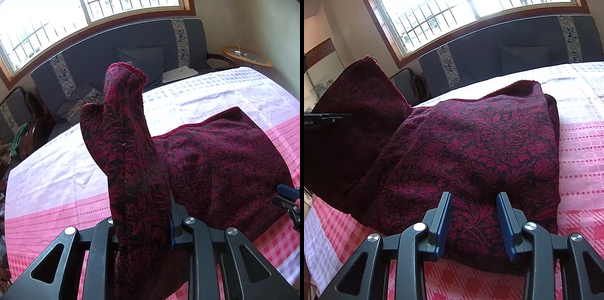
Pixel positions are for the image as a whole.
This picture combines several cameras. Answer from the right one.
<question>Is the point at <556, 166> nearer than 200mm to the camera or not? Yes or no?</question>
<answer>Yes</answer>
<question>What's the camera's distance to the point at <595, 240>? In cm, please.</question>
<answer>Around 6.7cm.</answer>
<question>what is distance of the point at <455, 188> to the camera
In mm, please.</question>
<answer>I'd estimate 132mm.</answer>
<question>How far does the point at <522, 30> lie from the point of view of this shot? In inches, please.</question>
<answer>About 32.4in.</answer>
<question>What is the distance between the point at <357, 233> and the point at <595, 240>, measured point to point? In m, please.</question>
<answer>About 0.312m apart.</answer>
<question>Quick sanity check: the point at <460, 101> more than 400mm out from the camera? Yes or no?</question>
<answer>No</answer>
